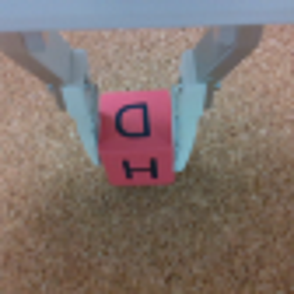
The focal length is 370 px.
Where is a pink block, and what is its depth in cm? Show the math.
Position in the image: (134, 148)
Edges: (99, 138), (169, 138)
Size in pixels = 169 - 99 = 70 px
Physical size ≈ 3.2 cm
Distance = focal length * physical size / size in pixels = 370 * 3.2 / 70 = 16.9 cm
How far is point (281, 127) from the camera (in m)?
0.205
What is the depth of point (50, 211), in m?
0.192
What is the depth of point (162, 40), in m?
0.248
